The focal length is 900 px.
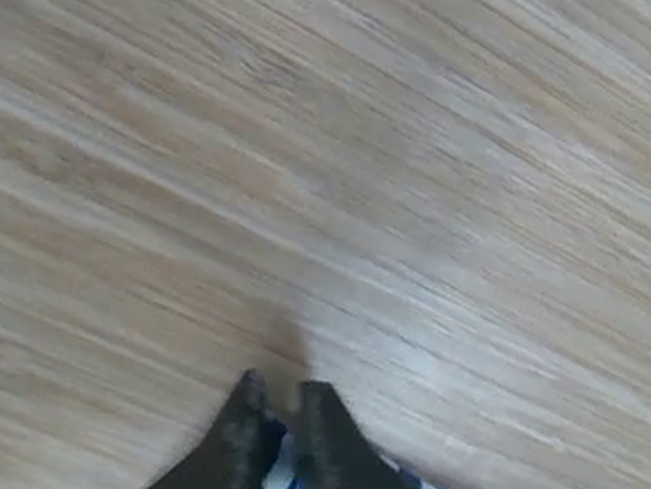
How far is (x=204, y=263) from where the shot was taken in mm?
147

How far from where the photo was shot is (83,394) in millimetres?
149

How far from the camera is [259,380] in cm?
14.3

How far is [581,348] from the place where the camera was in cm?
16.6

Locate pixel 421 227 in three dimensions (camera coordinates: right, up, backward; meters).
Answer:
(0.016, 0.003, -0.153)

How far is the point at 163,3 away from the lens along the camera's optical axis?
134 millimetres

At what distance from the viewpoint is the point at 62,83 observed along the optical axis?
0.442 feet

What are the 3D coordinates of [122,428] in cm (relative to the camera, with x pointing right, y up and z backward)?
(-3.5, -3.2, -15.2)

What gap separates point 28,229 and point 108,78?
27 millimetres

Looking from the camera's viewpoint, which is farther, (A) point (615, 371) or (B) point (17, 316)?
(A) point (615, 371)

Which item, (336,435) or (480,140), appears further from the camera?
(480,140)

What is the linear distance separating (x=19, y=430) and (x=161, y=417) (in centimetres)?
2.4

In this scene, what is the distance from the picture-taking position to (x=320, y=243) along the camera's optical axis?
0.150m

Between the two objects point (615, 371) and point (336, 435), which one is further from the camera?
point (615, 371)

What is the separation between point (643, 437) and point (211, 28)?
113 millimetres

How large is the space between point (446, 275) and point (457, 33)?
4.1 cm

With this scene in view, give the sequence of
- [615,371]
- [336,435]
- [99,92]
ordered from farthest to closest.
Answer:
[615,371] → [99,92] → [336,435]

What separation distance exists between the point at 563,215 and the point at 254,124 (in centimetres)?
5.7

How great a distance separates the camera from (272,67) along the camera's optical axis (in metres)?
0.141

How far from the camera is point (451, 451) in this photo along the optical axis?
167mm

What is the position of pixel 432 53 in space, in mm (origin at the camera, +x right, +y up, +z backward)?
(17, 30, -145)

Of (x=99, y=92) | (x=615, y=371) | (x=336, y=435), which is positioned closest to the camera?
(x=336, y=435)
